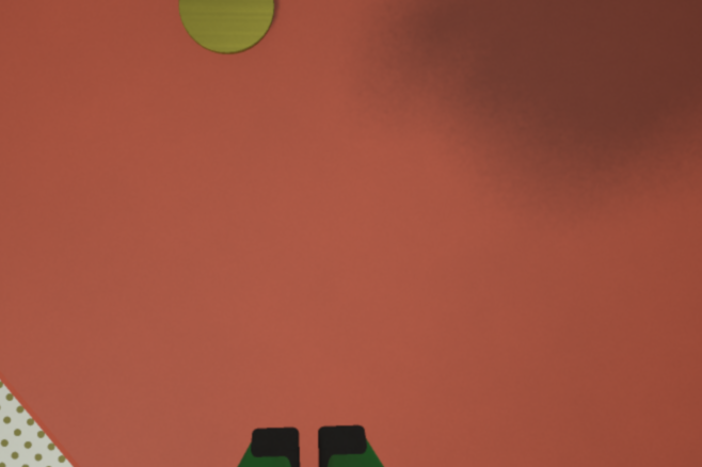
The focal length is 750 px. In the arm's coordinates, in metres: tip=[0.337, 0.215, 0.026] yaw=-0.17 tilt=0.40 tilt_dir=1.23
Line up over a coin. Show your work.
Coin: at (226, 20)
Spot straight below the gripper: (283, 375)
Error right in the picture ~ -0.011 m
Error up in the picture ~ 0.086 m
Picture right, in the arm's axes = (cos(yaw), sin(yaw)) = (cos(-0.17), sin(-0.17)) = (0.986, -0.169)
Picture up, in the arm's axes = (-sin(yaw), cos(yaw)) = (0.169, 0.986)
Move = error right * picture right + error up * picture up = -0.011 * (0.986, -0.169) + 0.086 * (0.169, 0.986) = (0.004, 0.087) m
New position = tip + move = (0.337, 0.215) + (0.004, 0.087) = (0.341, 0.302) m
Length of the move = sqrt(0.004**2 + 0.087**2) = 0.087 m
Lined up to begin with (within 0.02 m)? 0.087 >= 0.02, so no
